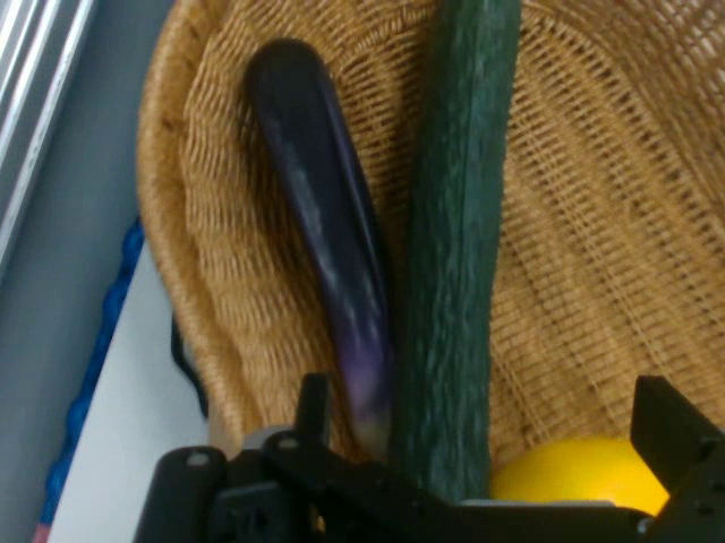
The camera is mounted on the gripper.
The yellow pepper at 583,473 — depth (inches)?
9.1
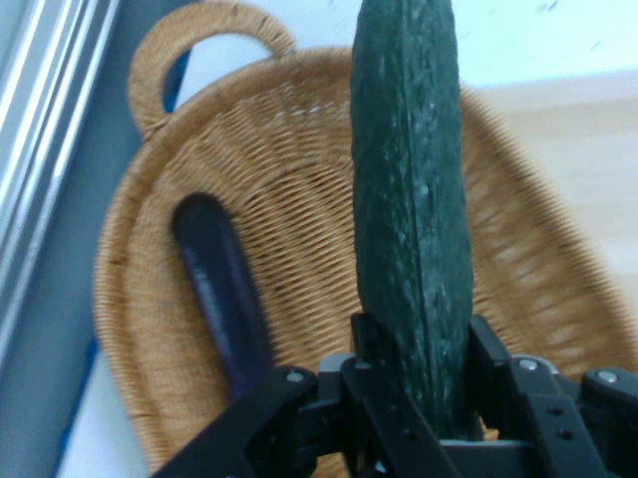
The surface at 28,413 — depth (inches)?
21.1
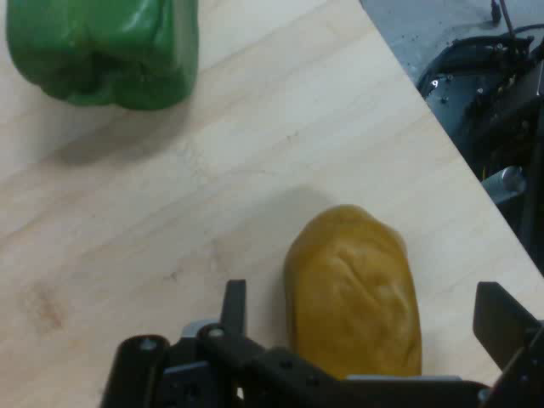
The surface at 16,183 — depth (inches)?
9.3
